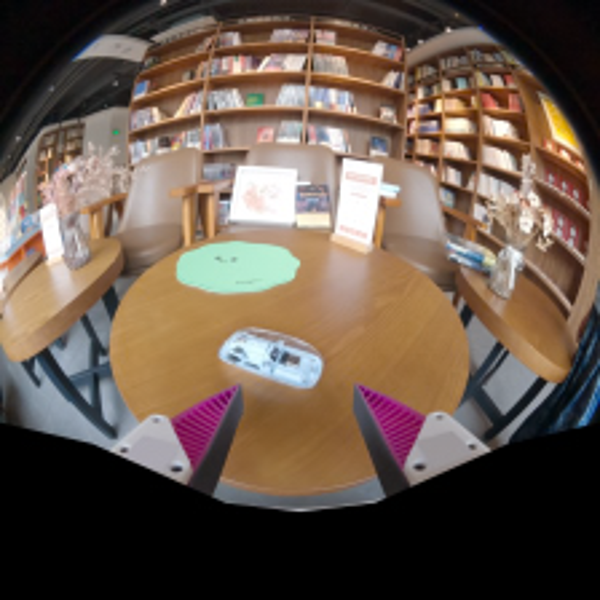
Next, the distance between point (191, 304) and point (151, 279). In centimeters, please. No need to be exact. 13
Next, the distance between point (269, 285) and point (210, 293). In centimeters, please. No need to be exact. 10
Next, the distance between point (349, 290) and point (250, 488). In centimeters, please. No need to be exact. 33
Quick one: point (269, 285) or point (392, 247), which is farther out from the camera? point (392, 247)
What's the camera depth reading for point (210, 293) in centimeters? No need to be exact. 36
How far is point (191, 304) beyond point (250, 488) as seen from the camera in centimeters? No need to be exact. 19
